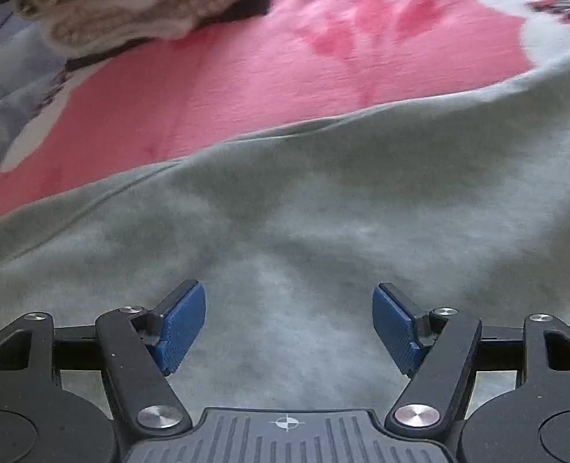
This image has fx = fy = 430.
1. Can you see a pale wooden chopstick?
No
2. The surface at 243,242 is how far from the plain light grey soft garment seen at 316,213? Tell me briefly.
4.0 centimeters or so.
